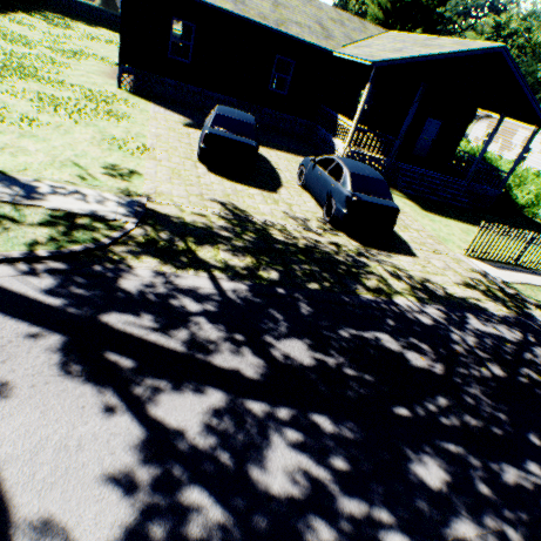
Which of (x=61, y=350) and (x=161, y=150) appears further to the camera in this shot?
(x=161, y=150)

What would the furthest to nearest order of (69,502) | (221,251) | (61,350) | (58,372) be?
(221,251), (61,350), (58,372), (69,502)

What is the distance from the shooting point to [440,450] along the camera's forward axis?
4.87m

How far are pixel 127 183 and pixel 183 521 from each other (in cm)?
827

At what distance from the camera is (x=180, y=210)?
30.2 feet

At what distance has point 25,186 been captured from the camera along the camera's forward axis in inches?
312

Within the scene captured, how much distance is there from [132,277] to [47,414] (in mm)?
2821

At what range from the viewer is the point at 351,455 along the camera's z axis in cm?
442

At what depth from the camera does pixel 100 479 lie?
347 cm

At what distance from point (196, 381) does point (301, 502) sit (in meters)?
1.93

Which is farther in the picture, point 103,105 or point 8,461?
point 103,105

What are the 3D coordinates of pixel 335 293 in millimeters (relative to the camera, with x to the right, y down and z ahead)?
(1361, 516, 7786)

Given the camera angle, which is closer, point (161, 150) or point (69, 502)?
point (69, 502)

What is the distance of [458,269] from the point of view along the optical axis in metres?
11.2

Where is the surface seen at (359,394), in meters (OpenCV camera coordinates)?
(1.33, 1.86, 5.39)

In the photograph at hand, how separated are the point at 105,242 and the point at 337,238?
19.9 feet

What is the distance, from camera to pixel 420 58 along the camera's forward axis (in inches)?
627

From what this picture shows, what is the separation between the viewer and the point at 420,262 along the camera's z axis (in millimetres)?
10801

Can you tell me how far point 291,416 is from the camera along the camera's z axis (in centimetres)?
471

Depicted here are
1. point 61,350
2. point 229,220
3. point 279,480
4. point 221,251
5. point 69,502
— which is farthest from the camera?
point 229,220

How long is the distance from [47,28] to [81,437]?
35393mm

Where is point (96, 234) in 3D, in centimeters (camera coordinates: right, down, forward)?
(-315, -63, 709)

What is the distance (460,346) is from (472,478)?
3.25 metres
